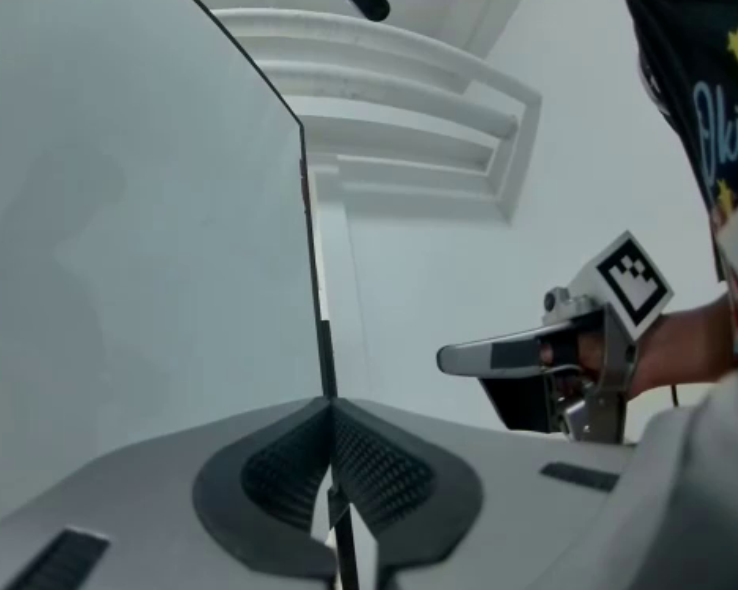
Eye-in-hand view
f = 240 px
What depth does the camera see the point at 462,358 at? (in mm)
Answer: around 180 mm
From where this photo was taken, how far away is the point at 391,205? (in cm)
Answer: around 98.8 cm
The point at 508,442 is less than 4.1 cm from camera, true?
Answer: no
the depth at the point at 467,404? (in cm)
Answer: around 86.2 cm
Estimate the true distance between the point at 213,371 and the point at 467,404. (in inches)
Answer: around 35.9 in
